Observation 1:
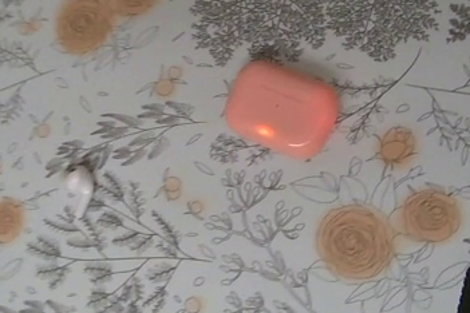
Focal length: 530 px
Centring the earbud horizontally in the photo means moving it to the right.
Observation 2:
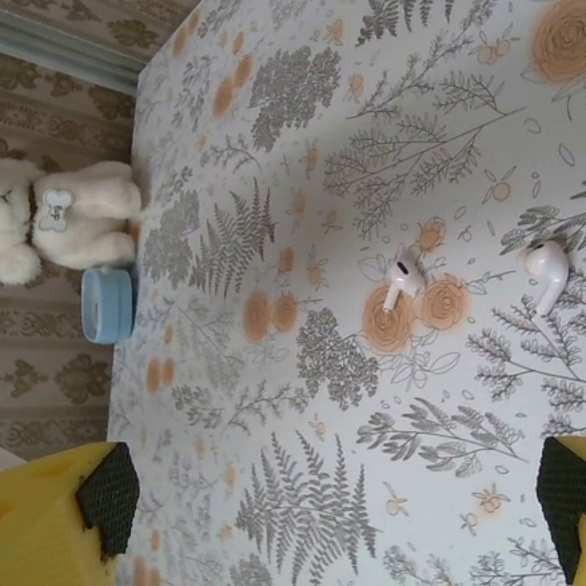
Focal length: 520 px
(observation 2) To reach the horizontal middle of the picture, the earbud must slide left.
